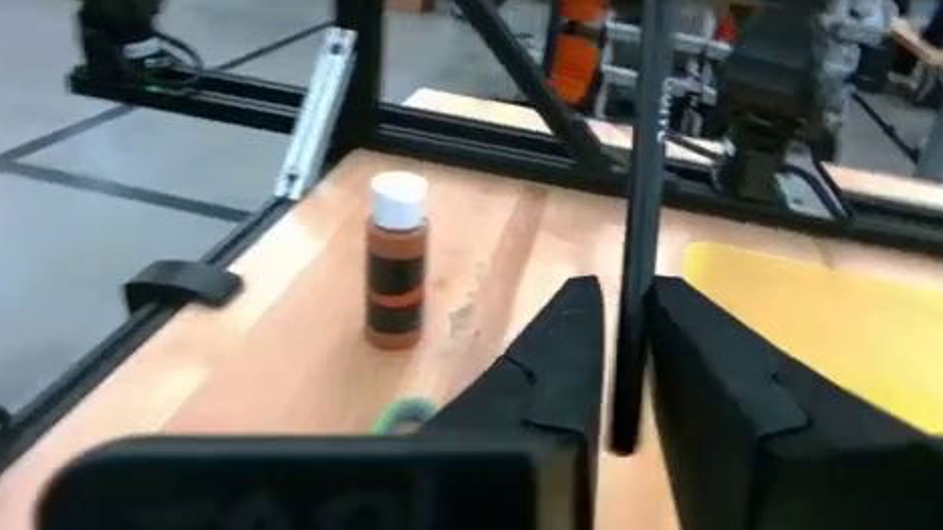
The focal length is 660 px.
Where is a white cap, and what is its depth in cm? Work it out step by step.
Position in the image: (397, 186)
Opposite edges: (398, 172), (398, 230)
Apparent size = 230 - 172 = 58 px
Actual size ~ 3.1 cm
Depth = focal length * actual size / apparent size = 660 * 3.1 / 58 = 35.3 cm
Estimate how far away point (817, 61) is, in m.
0.51
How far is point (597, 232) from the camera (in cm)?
51.8
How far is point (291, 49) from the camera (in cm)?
315.1
